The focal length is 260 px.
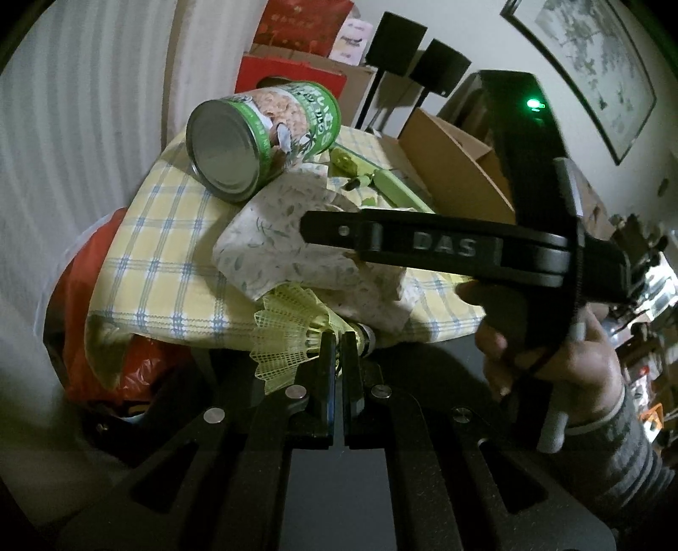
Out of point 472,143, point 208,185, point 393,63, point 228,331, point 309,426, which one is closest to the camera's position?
point 309,426

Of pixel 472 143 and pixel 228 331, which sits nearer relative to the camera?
pixel 228 331

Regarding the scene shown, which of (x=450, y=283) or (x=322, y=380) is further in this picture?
(x=450, y=283)

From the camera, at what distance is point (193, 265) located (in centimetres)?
18.5

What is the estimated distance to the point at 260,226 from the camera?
0.174m

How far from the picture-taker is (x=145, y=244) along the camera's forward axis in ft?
0.588

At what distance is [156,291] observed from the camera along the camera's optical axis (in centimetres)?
16.4

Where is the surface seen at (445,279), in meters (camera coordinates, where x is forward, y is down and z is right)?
(0.264, 0.000, 0.121)

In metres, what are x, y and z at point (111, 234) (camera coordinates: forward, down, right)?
(0.306, -0.073, -0.356)

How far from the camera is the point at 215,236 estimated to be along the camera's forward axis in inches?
8.14

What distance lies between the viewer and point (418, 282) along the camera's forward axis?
0.811ft

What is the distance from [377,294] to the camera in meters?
0.174

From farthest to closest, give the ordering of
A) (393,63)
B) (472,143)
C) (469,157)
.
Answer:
(393,63) → (472,143) → (469,157)

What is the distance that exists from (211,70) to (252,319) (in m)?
0.408

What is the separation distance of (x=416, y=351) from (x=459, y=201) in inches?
8.82

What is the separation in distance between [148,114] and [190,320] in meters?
0.365

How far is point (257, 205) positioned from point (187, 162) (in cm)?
15.8

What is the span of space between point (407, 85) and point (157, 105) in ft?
3.209

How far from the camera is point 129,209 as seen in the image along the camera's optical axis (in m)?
0.194

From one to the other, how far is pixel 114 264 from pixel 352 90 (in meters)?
0.732

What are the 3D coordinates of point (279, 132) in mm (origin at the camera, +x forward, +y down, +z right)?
(199, -128, -46)

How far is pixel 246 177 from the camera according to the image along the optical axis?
0.210 metres

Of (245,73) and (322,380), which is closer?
(322,380)
